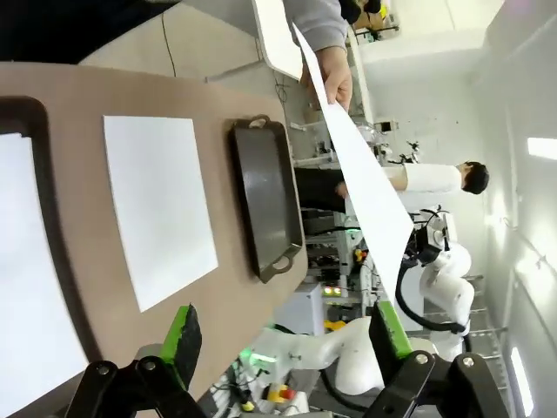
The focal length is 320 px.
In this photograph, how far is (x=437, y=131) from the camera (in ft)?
16.147

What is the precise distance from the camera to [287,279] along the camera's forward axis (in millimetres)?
920

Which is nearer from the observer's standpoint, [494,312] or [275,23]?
[275,23]

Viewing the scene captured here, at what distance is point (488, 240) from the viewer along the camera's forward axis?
4695 millimetres

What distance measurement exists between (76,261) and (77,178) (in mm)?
107

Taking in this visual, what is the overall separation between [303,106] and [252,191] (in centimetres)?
344.9

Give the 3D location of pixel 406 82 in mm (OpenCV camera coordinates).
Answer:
(2261, -2209, 4862)

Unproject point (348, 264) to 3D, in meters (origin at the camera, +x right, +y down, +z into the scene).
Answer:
(0.550, 0.422, 2.332)

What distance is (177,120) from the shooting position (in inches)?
21.20

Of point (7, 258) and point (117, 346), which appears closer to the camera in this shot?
point (7, 258)

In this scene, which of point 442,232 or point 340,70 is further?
point 442,232

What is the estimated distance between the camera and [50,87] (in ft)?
1.006

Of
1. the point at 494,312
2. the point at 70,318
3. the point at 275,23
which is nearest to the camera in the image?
the point at 70,318

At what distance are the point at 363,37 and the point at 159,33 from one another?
311.9cm

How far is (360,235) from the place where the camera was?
2.340m

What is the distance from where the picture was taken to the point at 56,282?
0.994 ft

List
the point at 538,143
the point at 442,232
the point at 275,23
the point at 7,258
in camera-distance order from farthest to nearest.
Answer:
the point at 538,143 > the point at 275,23 > the point at 442,232 > the point at 7,258

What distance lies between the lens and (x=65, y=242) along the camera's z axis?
12.88 inches

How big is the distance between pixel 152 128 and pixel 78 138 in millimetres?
147

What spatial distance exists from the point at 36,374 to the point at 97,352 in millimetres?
90

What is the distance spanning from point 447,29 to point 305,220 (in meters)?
3.540

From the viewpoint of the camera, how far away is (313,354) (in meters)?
0.875

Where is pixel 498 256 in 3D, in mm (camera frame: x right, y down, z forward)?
(3575, 765, 4138)
